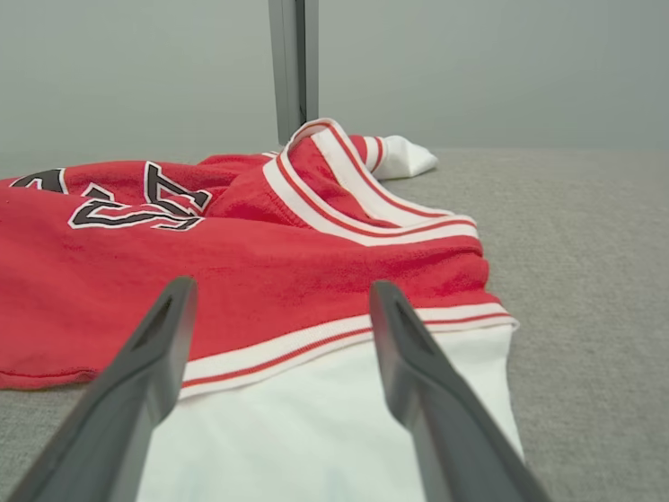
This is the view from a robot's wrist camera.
Is pixel (443, 193) more distant from the camera than 200 mm?

Yes.

For this image, determine the depth of pixel (322, 467). Measure in mm.

149

Give me the range from the camera to pixel (272, 240). Measure in mm.

219

Depth estimate for pixel (106, 34), please. Measure in mm.

613

Guess how far pixel (110, 329) is from the lens. Measure in mm.

187

depth from camera for pixel (246, 186)
Measure in mm.

259

Depth of pixel (442, 7) from the viewer? Measure in mm.

584

what's the real distance pixel (110, 329) to pixel (442, 7)
Measure in mm.

576

